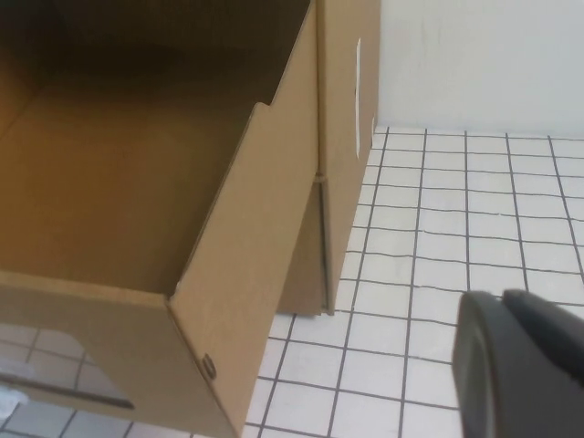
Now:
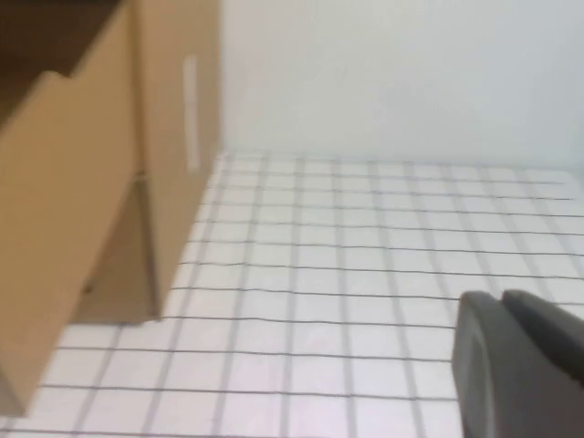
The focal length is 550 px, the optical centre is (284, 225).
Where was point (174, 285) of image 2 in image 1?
[343, 275]
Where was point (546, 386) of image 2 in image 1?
on the gripper
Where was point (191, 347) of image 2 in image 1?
[363, 345]
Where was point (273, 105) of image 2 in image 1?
[441, 75]
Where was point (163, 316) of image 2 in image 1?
[334, 309]
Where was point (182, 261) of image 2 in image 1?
[349, 249]
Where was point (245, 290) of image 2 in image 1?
[417, 287]
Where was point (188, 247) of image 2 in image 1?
[354, 234]
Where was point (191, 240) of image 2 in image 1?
[356, 225]
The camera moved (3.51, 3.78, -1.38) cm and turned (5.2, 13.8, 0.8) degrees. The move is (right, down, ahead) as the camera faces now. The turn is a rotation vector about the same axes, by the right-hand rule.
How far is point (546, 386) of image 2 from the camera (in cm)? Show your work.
Same point in image 1: it moves with the camera, so can't triangulate
Depth by eye ≈ 6.4 cm
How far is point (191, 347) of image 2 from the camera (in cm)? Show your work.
Same point in image 1: (363, 345)
Lens distortion: small
Without the rotation = (363, 345) rotated by (-5.2, -13.8, -0.8) degrees = (232, 398)
Shift in y = 398 − 347 = 51 px
Pixels from centre = 398 − 225 = 173 px
Depth = (focal length × move down − pixels from centre × move ahead) / shift = (550 × 3.78 − 173 × (-1.38)) / 51 = (2079 − (-238.74)) / 51 = 2317.74 / 51 = 45.4 cm
